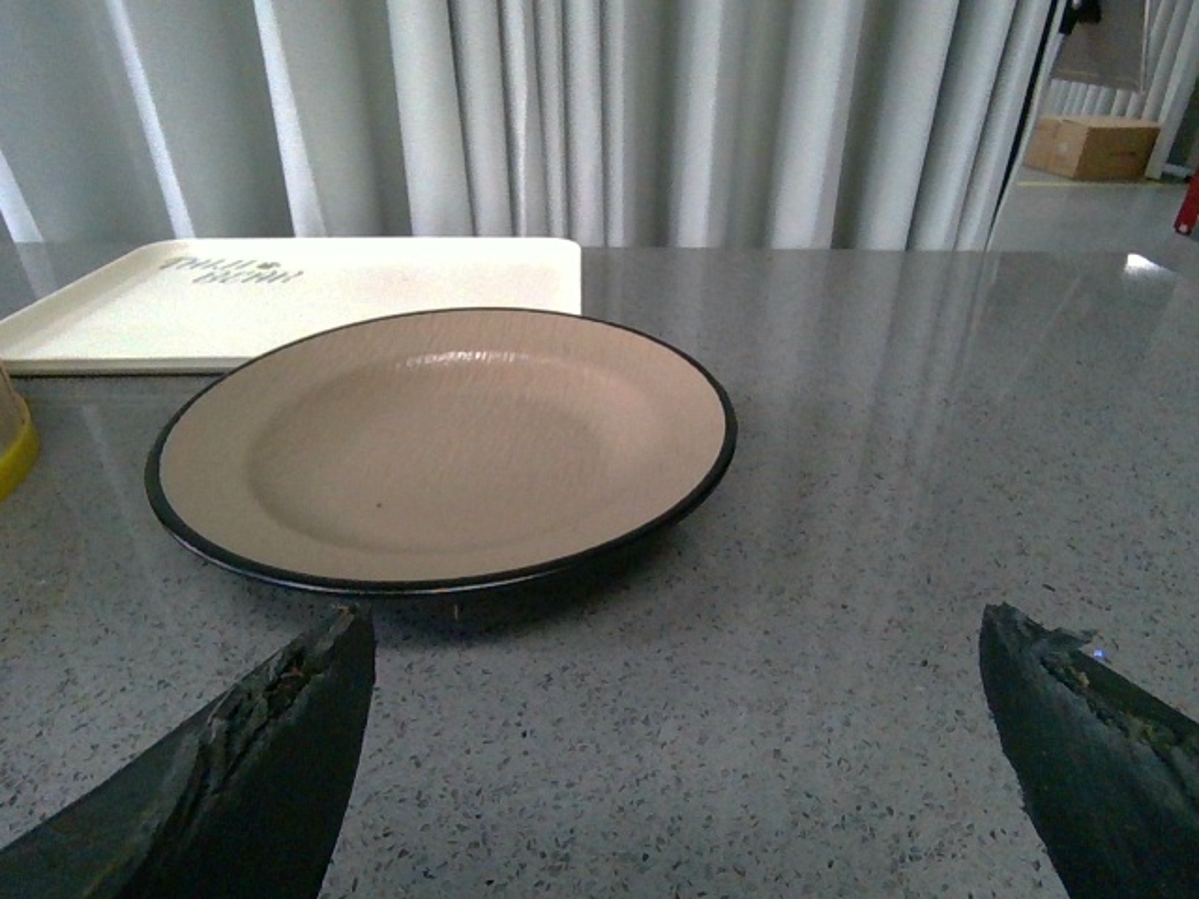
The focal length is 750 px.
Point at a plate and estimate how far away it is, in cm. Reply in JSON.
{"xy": [418, 454], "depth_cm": 33.2}
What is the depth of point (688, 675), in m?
0.243
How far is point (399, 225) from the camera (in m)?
0.725
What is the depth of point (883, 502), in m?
0.335
